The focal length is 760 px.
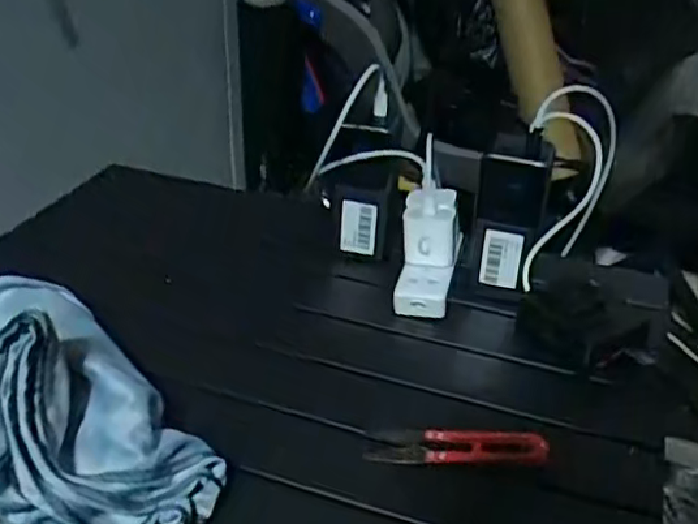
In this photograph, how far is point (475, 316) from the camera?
0.632 metres

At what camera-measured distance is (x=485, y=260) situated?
0.627 meters

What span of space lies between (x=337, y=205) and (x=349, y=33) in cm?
60.4

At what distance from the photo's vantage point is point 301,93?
3.978 ft

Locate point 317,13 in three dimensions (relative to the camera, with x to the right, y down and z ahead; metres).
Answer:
(-0.048, -0.375, 1.157)

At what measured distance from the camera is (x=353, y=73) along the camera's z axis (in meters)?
1.252

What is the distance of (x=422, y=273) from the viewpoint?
0.635 metres

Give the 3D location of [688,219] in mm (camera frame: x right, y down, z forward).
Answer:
(583, -73, 1304)

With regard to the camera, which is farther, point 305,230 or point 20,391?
point 305,230

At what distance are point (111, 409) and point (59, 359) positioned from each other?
0.045 metres

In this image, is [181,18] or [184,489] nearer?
[184,489]

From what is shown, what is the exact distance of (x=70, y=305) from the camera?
1.818 feet

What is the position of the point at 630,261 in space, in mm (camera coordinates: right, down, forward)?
(496, -1, 1338)

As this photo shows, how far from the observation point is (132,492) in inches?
16.29

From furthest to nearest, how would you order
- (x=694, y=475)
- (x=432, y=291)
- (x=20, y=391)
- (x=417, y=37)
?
(x=417, y=37) > (x=694, y=475) > (x=432, y=291) > (x=20, y=391)

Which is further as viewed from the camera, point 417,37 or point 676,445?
point 417,37

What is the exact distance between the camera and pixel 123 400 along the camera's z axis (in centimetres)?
46.1

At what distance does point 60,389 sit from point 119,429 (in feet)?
0.133

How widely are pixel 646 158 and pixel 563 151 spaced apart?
14.3 cm

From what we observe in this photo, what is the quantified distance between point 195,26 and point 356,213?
61.8cm

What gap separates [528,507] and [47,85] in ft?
2.614

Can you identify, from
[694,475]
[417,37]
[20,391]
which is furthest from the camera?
[417,37]

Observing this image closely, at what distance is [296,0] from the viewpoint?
1146mm
